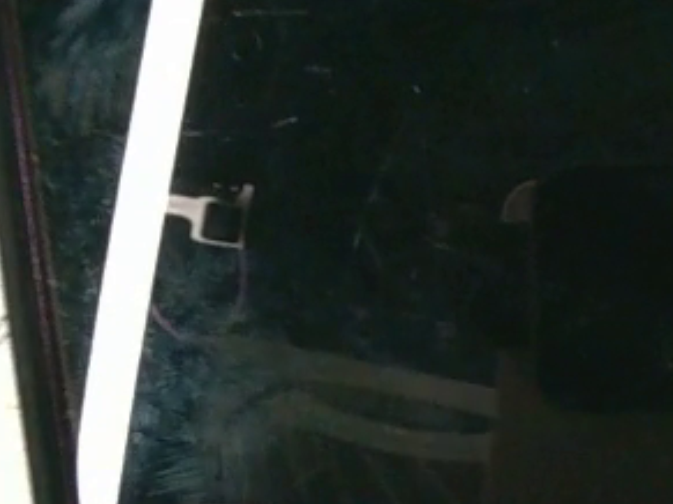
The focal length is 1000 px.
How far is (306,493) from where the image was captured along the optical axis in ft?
0.31

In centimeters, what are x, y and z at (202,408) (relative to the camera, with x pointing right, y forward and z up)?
(-1.2, 9.7, -1.5)

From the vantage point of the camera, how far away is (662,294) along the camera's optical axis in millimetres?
87

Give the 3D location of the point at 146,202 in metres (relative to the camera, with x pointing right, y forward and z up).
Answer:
(-0.017, 0.098, 0.004)

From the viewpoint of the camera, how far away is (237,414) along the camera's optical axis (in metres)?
0.10

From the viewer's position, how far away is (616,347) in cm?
8.8

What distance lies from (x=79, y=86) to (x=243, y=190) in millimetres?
18

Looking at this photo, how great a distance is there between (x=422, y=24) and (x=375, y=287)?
24mm

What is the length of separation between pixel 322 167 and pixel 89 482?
1.48 inches

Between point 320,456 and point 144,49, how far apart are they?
0.133 ft

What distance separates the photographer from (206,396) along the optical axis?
9.7cm

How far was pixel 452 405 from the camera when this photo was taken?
0.300 ft

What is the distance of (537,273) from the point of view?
90 millimetres

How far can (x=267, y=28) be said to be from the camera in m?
0.10

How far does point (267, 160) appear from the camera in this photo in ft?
0.31

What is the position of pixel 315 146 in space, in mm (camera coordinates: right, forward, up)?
(-1, 95, 9)
